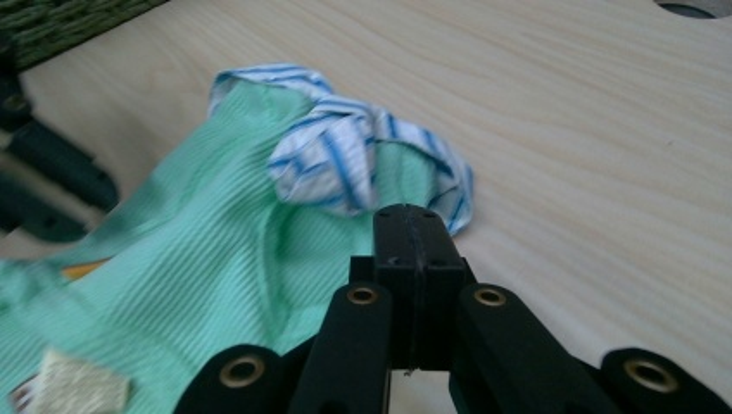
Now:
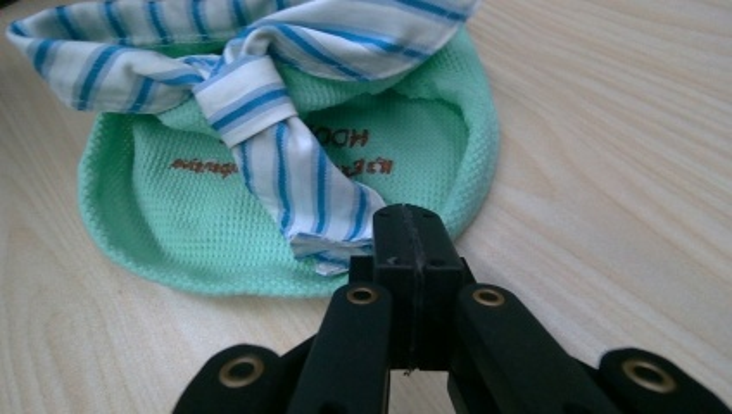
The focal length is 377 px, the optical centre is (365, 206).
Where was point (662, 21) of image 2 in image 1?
[573, 167]
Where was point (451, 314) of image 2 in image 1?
on the gripper
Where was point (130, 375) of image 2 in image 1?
out of view
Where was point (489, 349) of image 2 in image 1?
on the gripper
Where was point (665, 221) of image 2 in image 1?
out of view
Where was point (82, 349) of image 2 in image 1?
out of view
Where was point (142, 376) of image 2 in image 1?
out of view
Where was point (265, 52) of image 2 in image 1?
moved
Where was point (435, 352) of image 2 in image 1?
on the gripper
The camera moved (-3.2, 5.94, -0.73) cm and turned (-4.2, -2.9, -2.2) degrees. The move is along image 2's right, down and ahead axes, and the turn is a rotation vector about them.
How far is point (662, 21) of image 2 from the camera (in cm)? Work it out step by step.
Same point in image 1: (573, 167)
Lens distortion: small
Without the rotation = (573, 167) rotated by (4.2, 2.9, 2.2) degrees = (603, 146)
Shift in y = 146 - 21 = 125 px
Pixels from centre = 146 - 206 = -60 px
Depth = (focal length * move down - pixels from centre * move ahead) / shift = (377 * 5.94 - (-60) * (-0.73)) / 125 = (2239.38 - 43.8) / 125 = 2195.58 / 125 = 17.6 cm
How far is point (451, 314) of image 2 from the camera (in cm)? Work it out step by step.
Same point in image 1: it moves with the camera, so can't triangulate
Depth ≈ 7.1 cm
